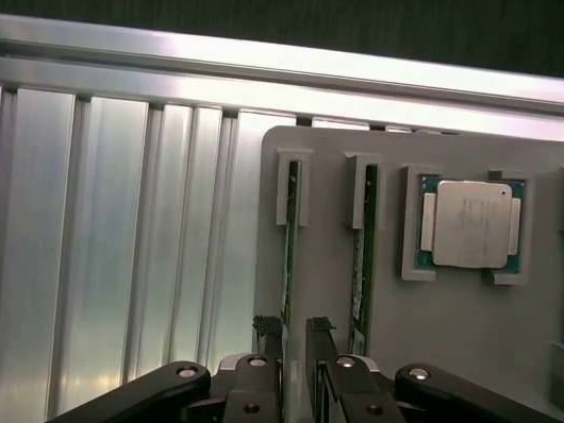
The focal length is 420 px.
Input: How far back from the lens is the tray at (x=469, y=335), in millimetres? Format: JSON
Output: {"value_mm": 224}
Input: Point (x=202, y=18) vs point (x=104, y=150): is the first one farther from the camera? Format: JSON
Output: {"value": true}
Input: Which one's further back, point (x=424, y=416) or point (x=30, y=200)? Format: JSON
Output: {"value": "point (x=30, y=200)"}
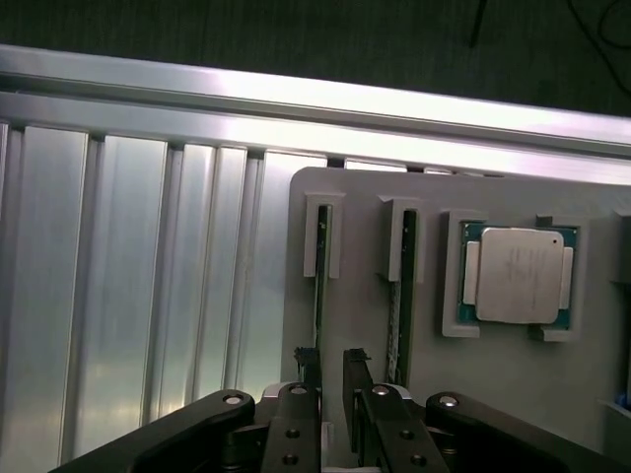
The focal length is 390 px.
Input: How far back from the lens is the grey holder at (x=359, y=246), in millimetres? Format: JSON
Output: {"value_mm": 185}
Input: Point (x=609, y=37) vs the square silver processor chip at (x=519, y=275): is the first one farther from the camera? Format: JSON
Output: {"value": true}
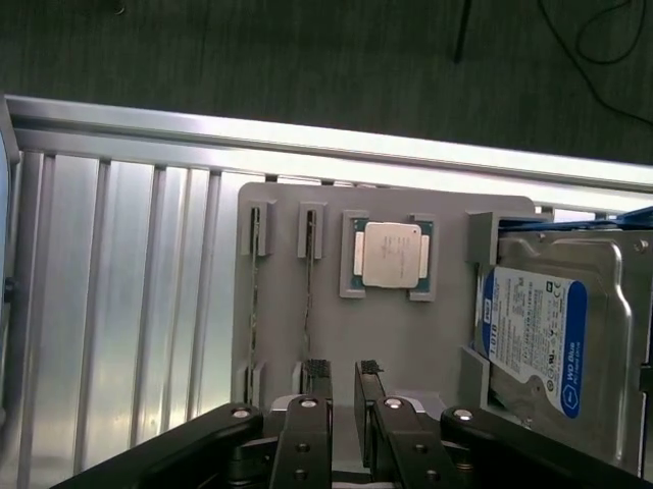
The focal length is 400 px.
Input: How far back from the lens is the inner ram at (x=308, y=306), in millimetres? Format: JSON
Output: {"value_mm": 276}
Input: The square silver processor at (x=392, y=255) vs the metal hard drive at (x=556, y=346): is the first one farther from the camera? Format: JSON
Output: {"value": true}
